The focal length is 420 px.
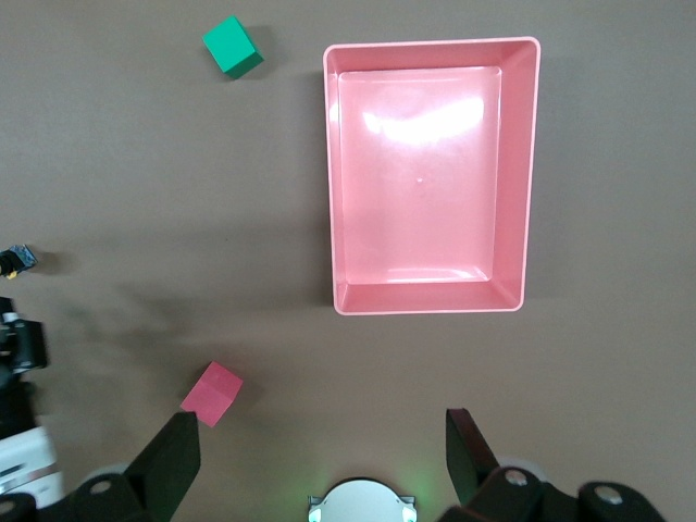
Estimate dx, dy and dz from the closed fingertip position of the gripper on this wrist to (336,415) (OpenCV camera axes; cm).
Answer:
(-1.2, 19.4, 53.1)

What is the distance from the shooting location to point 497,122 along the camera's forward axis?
0.57 meters

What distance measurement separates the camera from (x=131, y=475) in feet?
0.37

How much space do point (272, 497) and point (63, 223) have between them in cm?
57.1

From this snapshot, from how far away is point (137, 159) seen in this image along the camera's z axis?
59.7 centimetres

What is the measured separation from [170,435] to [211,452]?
67.9 cm

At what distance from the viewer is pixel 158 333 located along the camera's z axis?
2.187 ft

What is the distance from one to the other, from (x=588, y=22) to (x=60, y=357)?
920 mm

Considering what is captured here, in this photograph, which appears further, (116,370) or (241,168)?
(116,370)

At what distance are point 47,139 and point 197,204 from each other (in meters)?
0.23

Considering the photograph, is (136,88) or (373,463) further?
(373,463)

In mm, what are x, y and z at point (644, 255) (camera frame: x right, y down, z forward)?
(429, -11, 608)

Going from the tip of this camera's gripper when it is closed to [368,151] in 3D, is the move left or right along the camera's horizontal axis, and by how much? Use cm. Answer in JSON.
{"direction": "right", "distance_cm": 3.5}

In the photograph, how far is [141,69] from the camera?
1.857 ft

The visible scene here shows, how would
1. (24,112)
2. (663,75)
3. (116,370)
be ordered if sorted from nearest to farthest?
(663,75)
(24,112)
(116,370)

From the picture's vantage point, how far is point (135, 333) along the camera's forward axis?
2.192 ft

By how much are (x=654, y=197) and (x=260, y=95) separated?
22.32 inches

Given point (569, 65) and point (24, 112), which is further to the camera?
point (24, 112)

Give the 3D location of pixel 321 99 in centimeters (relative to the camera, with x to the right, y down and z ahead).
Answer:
(-3.9, -22.2, 57.0)

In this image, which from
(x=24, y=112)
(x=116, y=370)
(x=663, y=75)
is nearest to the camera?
(x=663, y=75)

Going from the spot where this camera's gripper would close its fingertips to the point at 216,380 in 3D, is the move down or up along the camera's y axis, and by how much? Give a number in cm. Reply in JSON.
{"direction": "down", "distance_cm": 12.1}

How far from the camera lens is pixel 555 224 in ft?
1.97

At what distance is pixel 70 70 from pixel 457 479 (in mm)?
688

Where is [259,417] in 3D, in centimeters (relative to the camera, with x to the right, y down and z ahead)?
(-15.2, 25.8, 70.0)

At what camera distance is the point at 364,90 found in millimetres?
562

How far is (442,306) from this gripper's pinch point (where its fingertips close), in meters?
0.41

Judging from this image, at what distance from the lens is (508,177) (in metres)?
0.55
